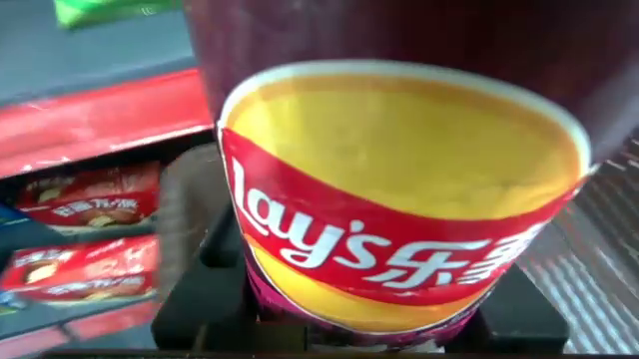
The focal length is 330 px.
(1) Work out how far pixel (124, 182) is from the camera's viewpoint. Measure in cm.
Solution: 50.7 centimetres
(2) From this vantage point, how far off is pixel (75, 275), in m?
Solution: 0.430 metres
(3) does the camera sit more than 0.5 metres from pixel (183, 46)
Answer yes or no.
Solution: no
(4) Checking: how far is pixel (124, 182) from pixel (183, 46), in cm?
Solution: 36.8 centimetres
